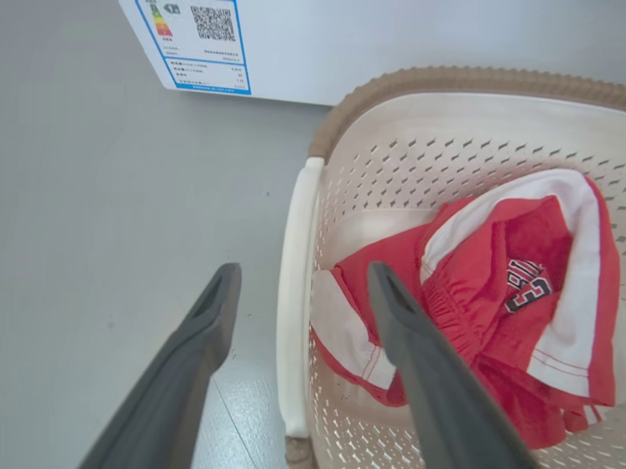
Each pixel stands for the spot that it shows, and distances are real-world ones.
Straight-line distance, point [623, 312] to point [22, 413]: 49.6 centimetres.
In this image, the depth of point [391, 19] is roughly 20.1 centimetres.
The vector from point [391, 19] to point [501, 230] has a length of 15.5 centimetres.
